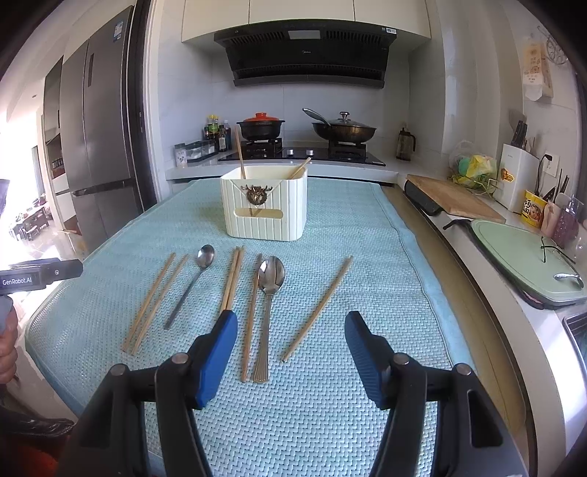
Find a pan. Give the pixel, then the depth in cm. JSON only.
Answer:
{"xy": [343, 130], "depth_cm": 87.5}

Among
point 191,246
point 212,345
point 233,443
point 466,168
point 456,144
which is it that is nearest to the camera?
point 212,345

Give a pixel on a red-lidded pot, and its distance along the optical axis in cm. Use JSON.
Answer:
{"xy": [261, 127], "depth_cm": 96.6}

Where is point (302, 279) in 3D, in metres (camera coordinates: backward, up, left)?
(-0.348, -0.040, -0.020)

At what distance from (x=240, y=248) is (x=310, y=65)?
1.150 metres

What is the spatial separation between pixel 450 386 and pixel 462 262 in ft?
1.416

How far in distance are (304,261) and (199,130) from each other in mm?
1188

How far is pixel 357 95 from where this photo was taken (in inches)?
41.71

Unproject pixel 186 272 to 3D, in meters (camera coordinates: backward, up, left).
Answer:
(-0.362, -0.033, 0.180)

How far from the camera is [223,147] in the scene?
1239 mm

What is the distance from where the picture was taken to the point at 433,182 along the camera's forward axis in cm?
60.1

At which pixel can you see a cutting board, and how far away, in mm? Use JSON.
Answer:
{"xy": [453, 196], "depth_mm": 482}

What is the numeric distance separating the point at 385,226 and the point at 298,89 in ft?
3.646

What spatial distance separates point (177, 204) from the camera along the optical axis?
2.140ft

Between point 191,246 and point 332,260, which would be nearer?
point 332,260

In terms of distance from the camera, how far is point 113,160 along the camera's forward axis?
0.826 m

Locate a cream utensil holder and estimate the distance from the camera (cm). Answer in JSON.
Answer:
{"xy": [265, 204], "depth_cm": 40.5}

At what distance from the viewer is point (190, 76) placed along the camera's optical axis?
0.871m

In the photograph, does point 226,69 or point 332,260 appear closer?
point 332,260

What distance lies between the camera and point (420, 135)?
928 millimetres

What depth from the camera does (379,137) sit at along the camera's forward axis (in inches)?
46.24

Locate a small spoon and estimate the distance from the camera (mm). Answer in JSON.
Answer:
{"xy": [194, 281], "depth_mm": 340}

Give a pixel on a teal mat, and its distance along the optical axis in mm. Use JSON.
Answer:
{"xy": [352, 415], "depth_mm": 170}
